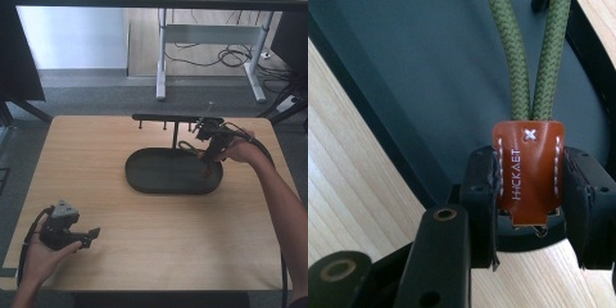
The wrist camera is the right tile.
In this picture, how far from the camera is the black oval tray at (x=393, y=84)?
206 mm
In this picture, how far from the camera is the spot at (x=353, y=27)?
206 mm
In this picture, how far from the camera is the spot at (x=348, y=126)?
209 mm
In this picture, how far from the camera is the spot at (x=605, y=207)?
70 mm
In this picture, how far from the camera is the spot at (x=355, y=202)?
211 mm
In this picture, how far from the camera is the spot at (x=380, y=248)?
211 mm
